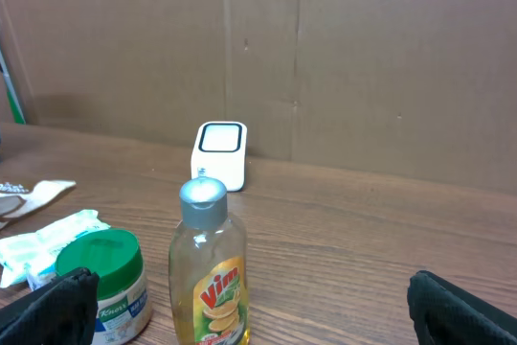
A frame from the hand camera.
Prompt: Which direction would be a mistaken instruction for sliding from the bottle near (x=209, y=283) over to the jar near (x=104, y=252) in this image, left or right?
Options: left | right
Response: right

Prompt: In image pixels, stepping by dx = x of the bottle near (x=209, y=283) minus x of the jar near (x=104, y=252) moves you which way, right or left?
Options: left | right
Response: right

